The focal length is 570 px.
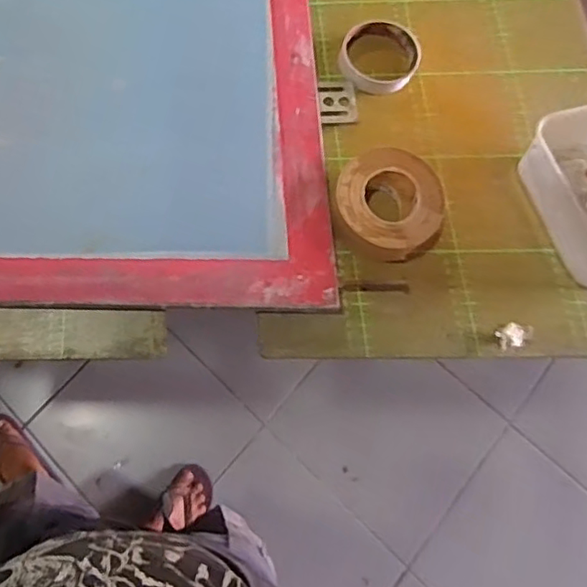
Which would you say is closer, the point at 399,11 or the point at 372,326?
the point at 372,326

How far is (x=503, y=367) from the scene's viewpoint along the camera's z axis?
5.089 feet

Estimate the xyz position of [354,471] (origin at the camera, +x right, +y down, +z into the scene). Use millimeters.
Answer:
(113, 388, 1502)

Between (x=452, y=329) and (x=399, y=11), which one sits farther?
(x=399, y=11)

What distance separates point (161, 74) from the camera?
61.1 cm

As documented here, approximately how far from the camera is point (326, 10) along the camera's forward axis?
2.159ft

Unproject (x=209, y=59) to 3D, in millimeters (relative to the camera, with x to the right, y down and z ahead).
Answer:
(-95, -271, 625)

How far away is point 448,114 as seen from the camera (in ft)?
2.160

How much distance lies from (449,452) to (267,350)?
1144mm

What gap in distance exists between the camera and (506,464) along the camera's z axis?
156.1 centimetres

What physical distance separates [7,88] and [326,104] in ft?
1.158

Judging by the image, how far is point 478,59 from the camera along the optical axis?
26.64 inches

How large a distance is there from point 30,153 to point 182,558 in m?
0.399

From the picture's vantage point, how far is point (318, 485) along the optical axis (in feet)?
4.829

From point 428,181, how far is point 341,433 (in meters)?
1.010

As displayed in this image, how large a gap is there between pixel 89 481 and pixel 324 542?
54.0 centimetres

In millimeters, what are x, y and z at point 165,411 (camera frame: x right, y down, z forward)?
(-310, 268, 1393)

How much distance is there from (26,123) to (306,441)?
1.092m

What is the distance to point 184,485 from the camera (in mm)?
1377

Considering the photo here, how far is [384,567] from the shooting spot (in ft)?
4.835
